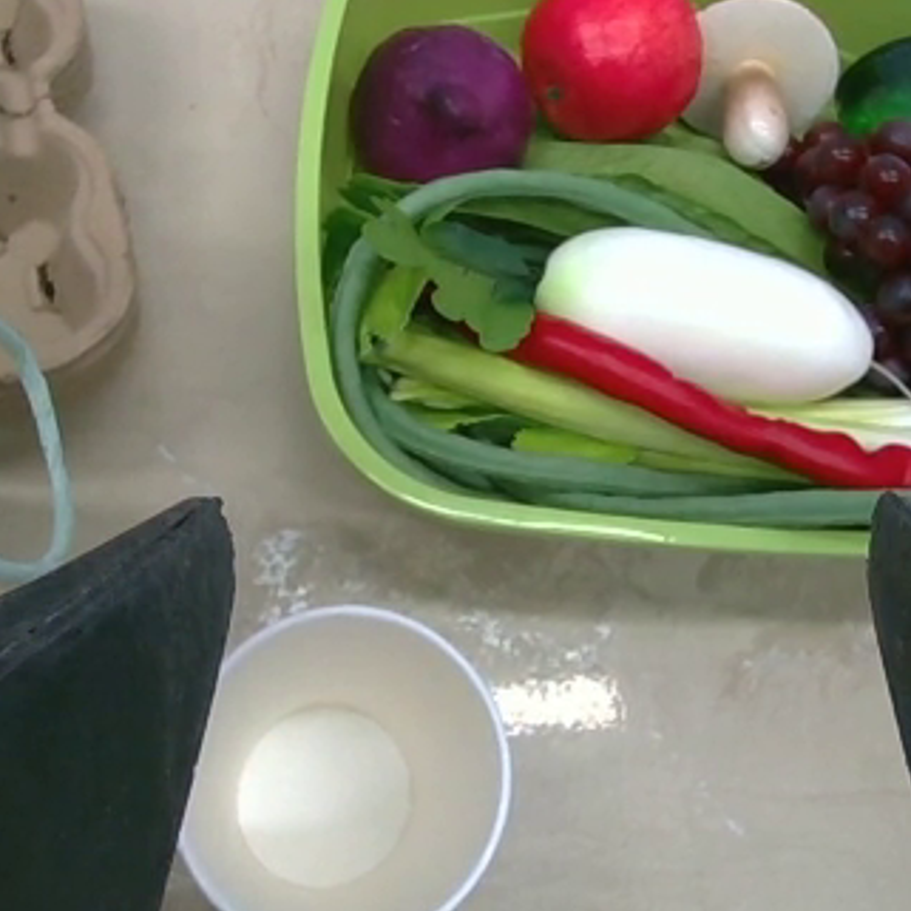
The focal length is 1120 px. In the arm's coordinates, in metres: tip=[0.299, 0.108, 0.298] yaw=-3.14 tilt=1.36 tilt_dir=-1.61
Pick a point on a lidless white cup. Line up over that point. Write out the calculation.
Lidless white cup: pixel (350, 798)
Where the gripper would land: (391, 792)
Gap right in the picture ≈ -0.014 m
Gap up in the picture ≈ -0.003 m
Picture right, in the arm's axes = (cos(yaw), sin(yaw)) = (cos(-3.14), sin(-3.14)) = (-1.000, -0.002)
Picture up, in the arm's axes = (-sin(yaw), cos(yaw)) = (0.002, -1.000)
Move = gap right × picture right + gap up × picture up = -0.014 × (-1.000, -0.002) + (-0.003) × (0.002, -1.000) = (0.014, 0.003) m
New position = tip + move = (0.299, 0.108) + (0.014, 0.003) = (0.313, 0.111) m
Length of the move = √(0.014² + 0.003²) = 0.014 m
Lined up before moving (within 0.02 m)? 0.014 < 0.02, so yes
